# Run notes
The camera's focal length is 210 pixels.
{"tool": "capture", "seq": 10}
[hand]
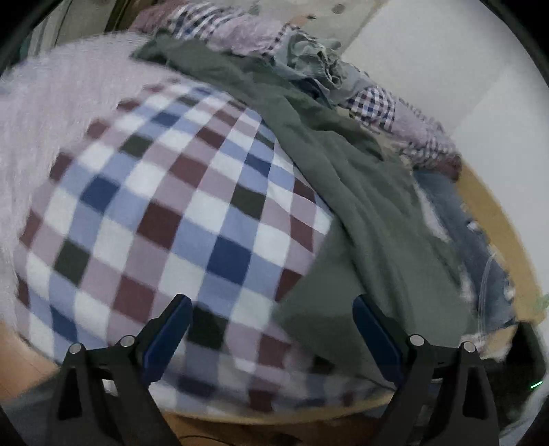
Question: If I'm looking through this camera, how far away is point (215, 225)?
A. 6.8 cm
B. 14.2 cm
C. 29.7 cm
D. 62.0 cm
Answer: B

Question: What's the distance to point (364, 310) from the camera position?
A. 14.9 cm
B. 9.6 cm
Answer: B

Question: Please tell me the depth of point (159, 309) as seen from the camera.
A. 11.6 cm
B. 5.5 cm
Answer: A

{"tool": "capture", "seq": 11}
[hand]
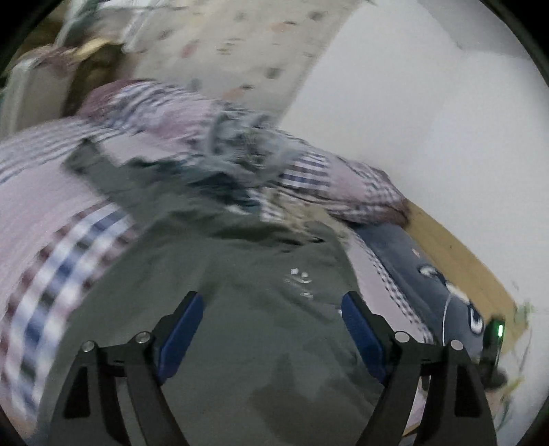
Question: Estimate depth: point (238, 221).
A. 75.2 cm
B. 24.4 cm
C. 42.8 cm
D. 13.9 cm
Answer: C

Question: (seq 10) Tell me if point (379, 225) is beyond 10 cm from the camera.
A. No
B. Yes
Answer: B

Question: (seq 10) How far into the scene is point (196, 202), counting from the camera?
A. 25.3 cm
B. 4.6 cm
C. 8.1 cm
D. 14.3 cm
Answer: D

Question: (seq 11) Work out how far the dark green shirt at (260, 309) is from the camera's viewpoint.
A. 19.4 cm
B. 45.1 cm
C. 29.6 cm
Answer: C

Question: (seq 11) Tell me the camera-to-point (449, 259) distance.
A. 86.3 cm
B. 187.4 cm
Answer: A

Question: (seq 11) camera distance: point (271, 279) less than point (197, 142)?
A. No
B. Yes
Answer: B

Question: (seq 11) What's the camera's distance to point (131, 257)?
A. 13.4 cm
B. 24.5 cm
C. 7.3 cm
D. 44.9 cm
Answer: B

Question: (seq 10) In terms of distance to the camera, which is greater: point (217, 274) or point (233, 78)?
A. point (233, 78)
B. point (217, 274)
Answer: A

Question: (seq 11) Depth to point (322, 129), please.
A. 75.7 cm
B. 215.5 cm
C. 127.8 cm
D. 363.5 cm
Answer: C

